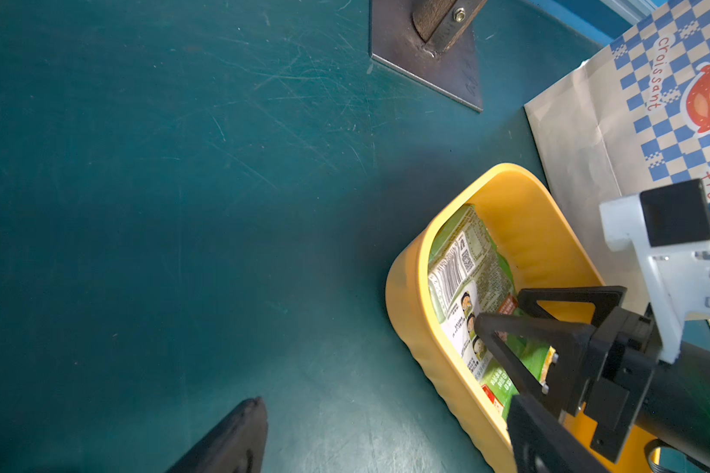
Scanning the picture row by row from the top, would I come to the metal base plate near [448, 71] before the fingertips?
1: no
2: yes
2: yes
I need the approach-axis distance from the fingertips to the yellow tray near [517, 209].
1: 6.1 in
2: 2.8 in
1: 6.1 in
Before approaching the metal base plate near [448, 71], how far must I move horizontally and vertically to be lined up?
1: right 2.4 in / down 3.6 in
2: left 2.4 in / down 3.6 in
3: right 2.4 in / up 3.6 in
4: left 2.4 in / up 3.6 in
3: right 2.4 in / up 3.6 in
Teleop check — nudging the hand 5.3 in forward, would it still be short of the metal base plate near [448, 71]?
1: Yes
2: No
1: Yes
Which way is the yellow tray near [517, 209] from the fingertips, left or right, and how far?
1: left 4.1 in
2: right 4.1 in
2: right 4.1 in
